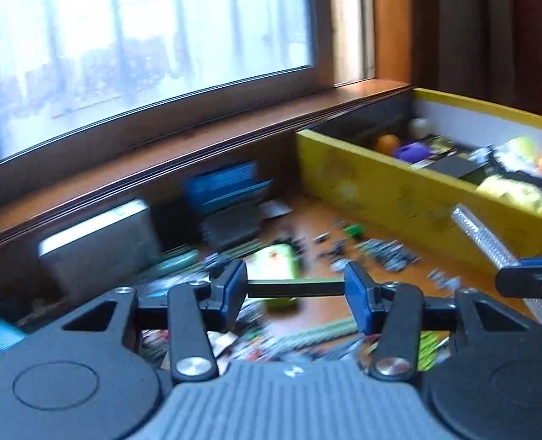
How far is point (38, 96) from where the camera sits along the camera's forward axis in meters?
0.36

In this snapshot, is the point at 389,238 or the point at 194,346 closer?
the point at 194,346

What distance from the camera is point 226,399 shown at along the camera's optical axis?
5.5 centimetres

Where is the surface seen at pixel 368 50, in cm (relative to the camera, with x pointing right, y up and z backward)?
(20.7, 36.0, -63.9)

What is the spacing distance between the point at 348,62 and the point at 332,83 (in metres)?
0.12

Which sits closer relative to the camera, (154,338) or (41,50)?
(154,338)

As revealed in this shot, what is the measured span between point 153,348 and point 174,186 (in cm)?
19.3

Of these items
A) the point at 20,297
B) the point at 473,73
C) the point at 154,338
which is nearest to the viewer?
the point at 154,338

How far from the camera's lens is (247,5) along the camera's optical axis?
471mm

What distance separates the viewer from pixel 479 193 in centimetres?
26.5

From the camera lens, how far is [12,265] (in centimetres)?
29.6

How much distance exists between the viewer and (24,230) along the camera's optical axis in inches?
11.76

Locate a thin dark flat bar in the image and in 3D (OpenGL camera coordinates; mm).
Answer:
[295, 288], at (10, -30, -147)

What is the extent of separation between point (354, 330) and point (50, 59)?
0.48 m

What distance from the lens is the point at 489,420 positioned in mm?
40

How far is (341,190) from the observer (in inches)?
16.47

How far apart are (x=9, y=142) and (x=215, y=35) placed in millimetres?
348

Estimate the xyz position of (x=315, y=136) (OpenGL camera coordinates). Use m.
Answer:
(0.055, 0.104, -0.412)
